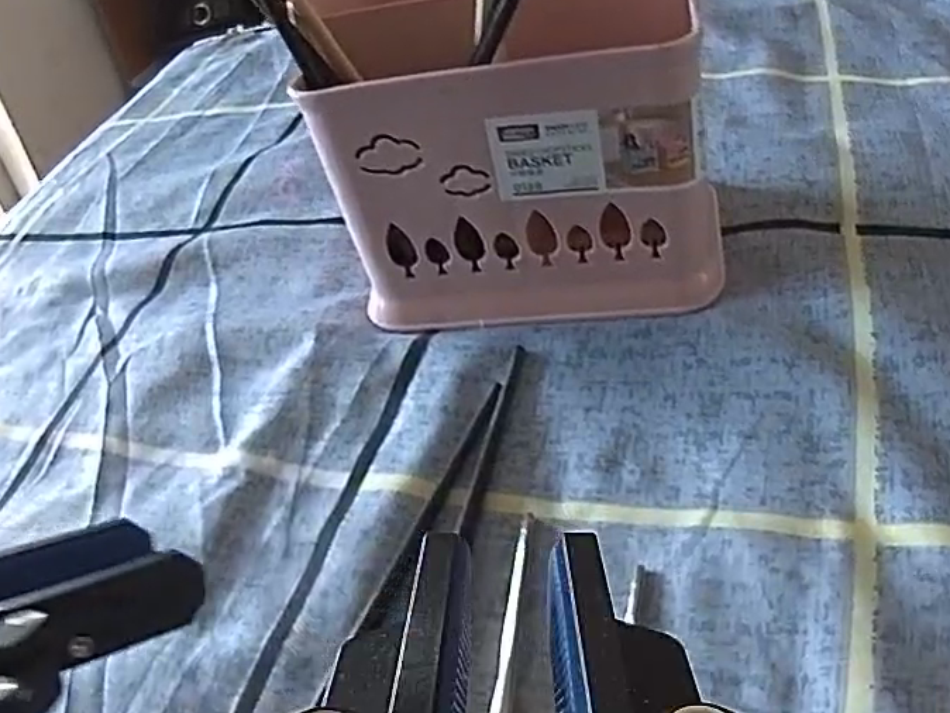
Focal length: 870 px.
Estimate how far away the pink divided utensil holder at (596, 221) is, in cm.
30.7
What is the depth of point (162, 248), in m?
0.45
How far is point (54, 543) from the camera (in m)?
0.19
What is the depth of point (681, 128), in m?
0.28
